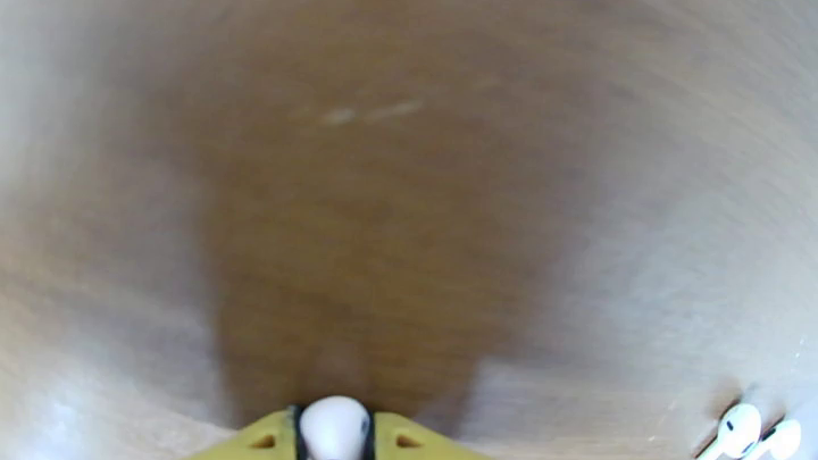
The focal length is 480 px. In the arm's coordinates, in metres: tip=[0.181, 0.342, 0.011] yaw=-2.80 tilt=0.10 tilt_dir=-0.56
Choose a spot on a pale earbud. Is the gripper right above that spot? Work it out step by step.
Pale earbud: pixel (336, 420)
Where the gripper would land: (355, 430)
Gap right in the image ≈ -0.004 m
Gap up in the image ≈ 0.011 m
Image right, in the arm's axes = (cos(yaw), sin(yaw)) = (cos(-2.80), sin(-2.80)) = (-0.942, -0.335)
Image up, in the arm's axes = (-sin(yaw), cos(yaw)) = (0.335, -0.942)
Move = gap right · image right + gap up · image up = -0.004 · (-0.942, -0.335) + 0.011 · (0.335, -0.942) = (0.007, -0.009) m
New position = tip + move = (0.181, 0.342) + (0.007, -0.009) = (0.188, 0.333) m
Distance to move = √(0.007² + (-0.009)²) = 0.011 m
Lined up (within 0.02 m)? 0.011 < 0.02, so yes
